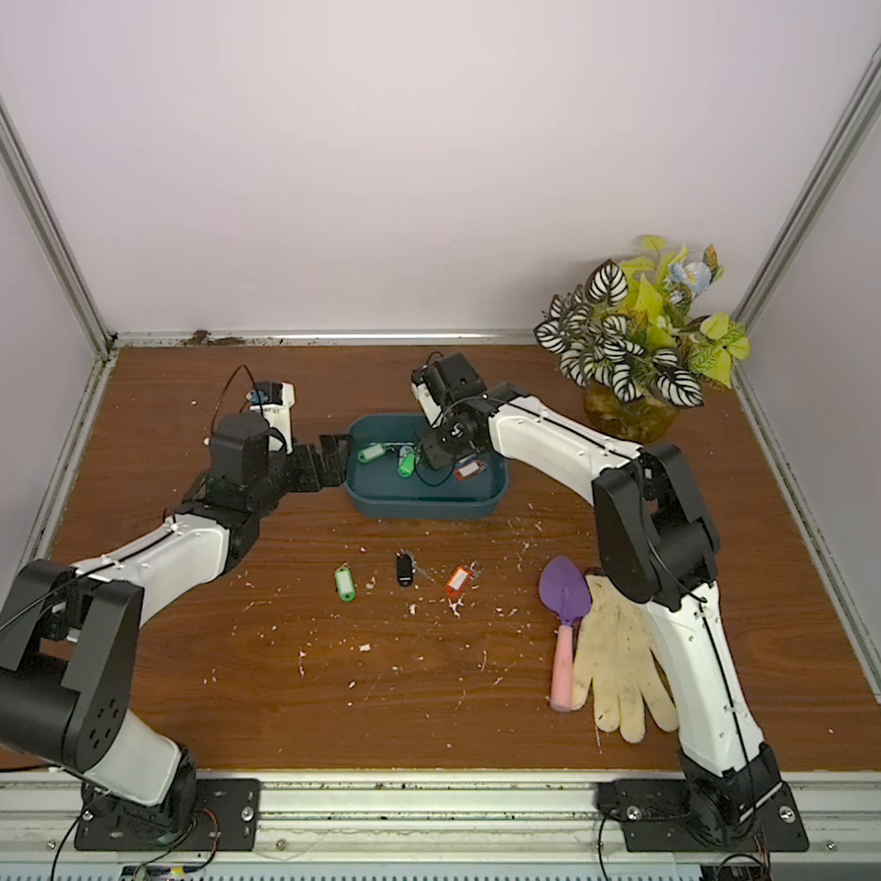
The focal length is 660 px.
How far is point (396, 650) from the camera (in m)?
0.879
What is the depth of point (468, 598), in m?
0.919
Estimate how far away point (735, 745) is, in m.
0.641
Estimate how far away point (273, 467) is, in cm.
80.4
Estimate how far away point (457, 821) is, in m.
0.762
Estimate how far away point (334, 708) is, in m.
0.831
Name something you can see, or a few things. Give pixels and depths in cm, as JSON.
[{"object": "aluminium front rail", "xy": [307, 818], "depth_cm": 76.9}, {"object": "potted plant in yellow vase", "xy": [631, 336], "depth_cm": 90.5}, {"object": "purple trowel with pink handle", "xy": [566, 587], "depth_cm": 90.6}]
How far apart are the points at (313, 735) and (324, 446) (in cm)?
35.0
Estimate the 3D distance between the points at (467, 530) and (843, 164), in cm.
76.2
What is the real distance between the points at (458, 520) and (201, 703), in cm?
42.7
